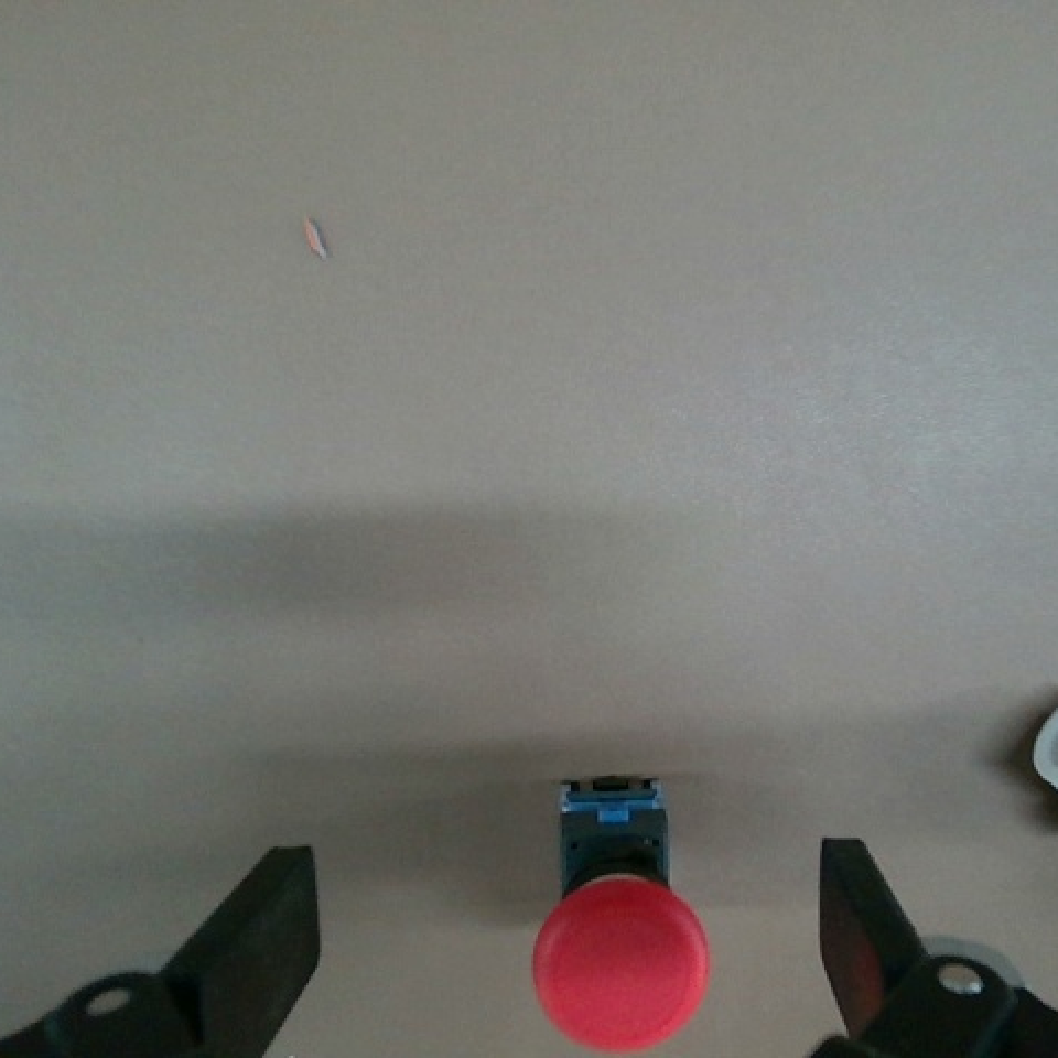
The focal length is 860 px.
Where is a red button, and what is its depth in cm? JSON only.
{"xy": [622, 946], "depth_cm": 18.5}
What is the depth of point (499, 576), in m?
0.253
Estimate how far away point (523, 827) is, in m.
0.258
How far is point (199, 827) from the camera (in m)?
0.253
